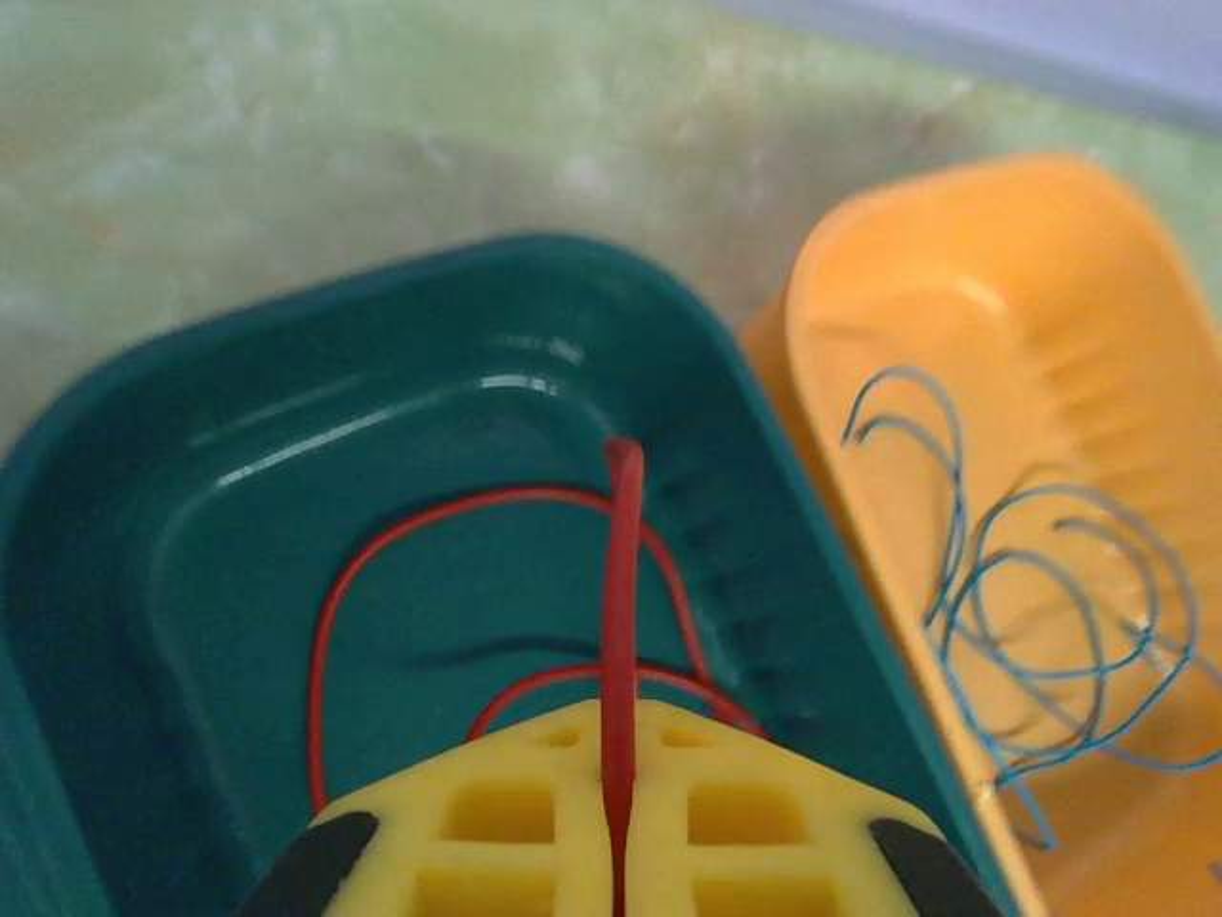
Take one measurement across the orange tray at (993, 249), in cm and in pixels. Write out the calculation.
Real size ≈ 19.4 cm
Edge pixels: (999, 161), (999, 851)
Size in the image = 851 − 161 = 690 px
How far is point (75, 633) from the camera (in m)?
0.144
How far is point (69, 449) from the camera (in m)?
0.135
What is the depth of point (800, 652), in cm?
20.3
